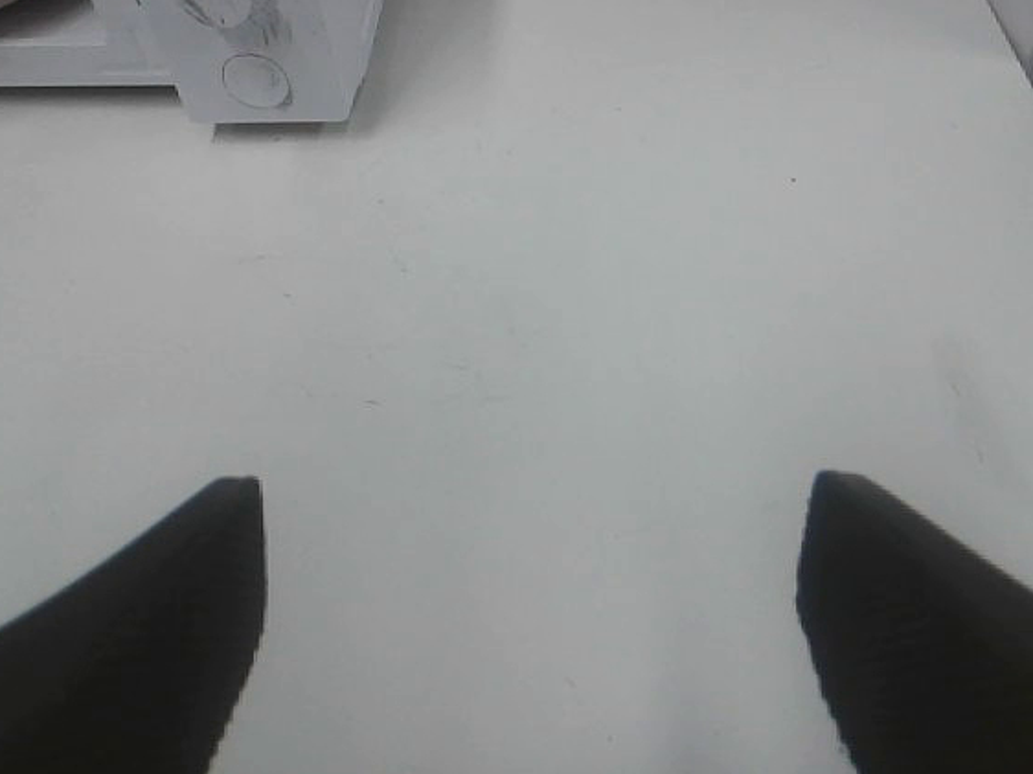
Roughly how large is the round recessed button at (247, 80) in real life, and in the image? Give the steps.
Physical size: about 3.5 cm
Endpoints: (223, 80), (287, 80)
Apparent size = 287 - 223 = 64 px
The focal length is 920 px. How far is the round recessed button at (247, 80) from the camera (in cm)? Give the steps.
Depth = focal length * physical size / apparent size = 920 * 3.5 / 64 = 50.3 cm
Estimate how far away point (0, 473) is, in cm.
40.8
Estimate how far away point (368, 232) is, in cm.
49.1
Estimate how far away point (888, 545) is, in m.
0.097
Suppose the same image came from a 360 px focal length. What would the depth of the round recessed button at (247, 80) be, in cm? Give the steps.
Depth = focal length * physical size / apparent size = 360 * 3.5 / 64 = 19.7 cm
